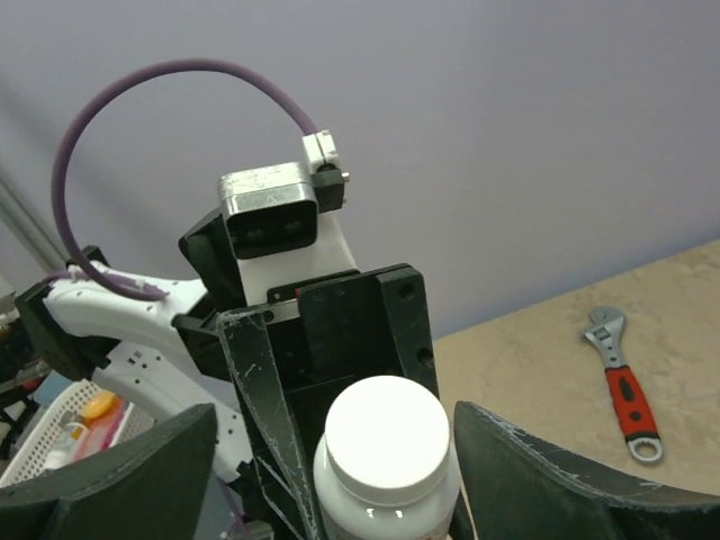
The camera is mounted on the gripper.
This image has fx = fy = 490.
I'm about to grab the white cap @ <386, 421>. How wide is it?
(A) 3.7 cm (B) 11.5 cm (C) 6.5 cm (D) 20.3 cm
A

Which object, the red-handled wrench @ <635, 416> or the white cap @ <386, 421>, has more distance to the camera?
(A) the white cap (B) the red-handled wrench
B

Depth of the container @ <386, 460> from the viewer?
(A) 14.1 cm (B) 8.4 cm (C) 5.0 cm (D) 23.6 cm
A

